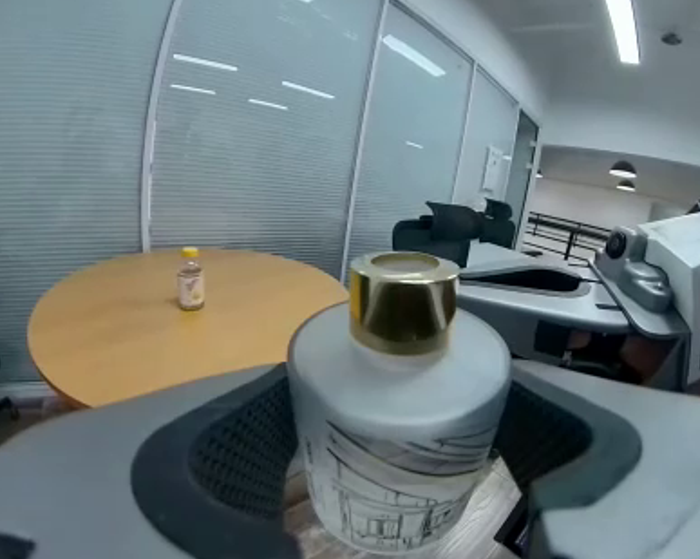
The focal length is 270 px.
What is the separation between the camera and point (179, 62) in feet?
2.818

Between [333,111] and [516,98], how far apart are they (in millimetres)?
2322

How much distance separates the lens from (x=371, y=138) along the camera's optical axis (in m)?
1.518

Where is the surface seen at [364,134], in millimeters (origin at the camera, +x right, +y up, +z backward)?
(66, 854, -1475)

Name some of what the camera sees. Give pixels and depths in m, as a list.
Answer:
- squat frosted white container [398,436]: 0.060 m
- gold cap [406,301]: 0.062 m

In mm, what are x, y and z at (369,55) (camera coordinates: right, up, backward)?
(71, 1299, -1270)

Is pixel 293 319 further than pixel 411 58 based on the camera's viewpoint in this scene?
No

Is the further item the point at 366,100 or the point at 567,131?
the point at 567,131

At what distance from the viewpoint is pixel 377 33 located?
1221 mm

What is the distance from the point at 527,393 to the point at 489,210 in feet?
8.215

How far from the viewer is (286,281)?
3.373 feet

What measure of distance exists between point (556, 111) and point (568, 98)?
0.842ft

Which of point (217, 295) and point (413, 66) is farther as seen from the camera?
point (413, 66)

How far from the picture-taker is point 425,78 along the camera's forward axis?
153.9 cm

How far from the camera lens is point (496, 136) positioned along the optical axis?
224.5 cm

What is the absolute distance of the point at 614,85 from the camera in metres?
1.918

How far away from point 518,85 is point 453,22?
1305 mm

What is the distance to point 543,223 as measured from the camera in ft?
12.992
